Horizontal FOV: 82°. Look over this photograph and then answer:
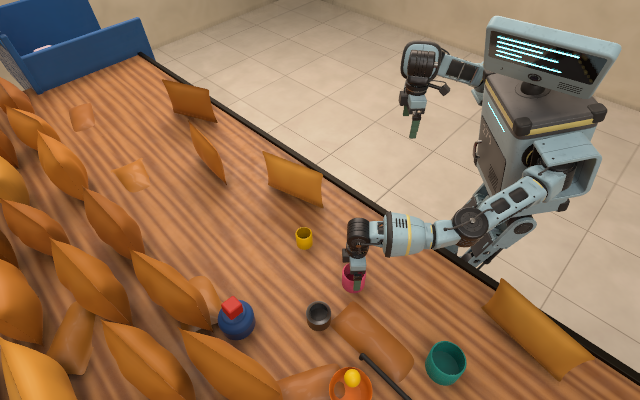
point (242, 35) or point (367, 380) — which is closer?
point (367, 380)

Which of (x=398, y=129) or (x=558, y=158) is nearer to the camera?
(x=558, y=158)

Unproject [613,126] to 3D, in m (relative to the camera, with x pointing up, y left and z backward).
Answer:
(0.640, -2.555, -3.222)

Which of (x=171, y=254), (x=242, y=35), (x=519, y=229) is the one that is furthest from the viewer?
(x=242, y=35)

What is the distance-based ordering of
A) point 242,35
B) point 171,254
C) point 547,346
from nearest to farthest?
point 547,346 → point 171,254 → point 242,35

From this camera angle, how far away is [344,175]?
2.889 m

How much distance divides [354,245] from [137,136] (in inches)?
54.29

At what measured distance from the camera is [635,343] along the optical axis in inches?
78.22

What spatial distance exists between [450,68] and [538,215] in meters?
1.730

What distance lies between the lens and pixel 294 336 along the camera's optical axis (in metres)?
1.172

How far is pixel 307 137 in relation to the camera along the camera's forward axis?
3211 millimetres

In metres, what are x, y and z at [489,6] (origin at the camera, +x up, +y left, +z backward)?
(1.960, -1.717, -3.750)

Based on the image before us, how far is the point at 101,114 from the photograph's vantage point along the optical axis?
2.004 m

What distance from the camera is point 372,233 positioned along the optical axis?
3.412ft

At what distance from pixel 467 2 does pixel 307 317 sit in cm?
397.9

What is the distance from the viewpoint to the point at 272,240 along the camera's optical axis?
1423 millimetres

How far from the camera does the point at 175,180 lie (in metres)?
1.653

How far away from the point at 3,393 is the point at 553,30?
71.07 inches

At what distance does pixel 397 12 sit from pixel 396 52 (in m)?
0.699

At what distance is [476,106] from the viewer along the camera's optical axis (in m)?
3.464

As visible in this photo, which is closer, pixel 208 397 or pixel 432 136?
pixel 208 397

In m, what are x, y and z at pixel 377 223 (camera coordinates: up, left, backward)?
(-0.068, -0.165, -1.065)

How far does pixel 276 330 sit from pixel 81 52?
2088mm
